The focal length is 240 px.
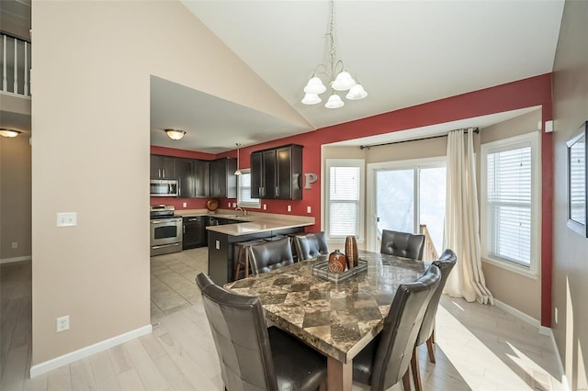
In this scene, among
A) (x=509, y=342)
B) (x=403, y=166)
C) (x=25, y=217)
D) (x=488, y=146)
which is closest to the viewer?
(x=509, y=342)

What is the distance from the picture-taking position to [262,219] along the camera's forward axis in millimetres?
5551

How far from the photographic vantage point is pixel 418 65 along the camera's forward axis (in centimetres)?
269

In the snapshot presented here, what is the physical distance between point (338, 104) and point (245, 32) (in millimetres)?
1673

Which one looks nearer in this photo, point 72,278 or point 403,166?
point 72,278

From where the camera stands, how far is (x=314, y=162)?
15.1 feet

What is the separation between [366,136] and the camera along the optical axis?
12.6 feet

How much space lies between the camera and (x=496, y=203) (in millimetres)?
3113

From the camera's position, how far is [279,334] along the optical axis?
1.57 metres

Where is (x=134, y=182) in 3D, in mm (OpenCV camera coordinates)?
(-1584, -132, 2393)

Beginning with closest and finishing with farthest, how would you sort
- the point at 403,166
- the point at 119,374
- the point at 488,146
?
the point at 119,374 < the point at 488,146 < the point at 403,166

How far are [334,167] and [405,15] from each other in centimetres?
254

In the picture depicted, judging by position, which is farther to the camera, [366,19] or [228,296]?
[366,19]

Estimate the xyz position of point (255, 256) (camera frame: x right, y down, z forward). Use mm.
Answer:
(-338, 542, 2135)

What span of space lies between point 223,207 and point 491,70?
6210 millimetres

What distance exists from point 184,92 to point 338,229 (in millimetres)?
3245

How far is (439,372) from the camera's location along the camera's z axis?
1936mm

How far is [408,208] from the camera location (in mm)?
4016

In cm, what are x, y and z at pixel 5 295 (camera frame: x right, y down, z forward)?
(-390, 134, 325)

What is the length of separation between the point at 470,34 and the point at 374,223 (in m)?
2.92

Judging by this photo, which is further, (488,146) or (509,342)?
(488,146)

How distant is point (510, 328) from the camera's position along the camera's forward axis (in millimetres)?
2566

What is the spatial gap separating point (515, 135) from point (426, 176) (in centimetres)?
118
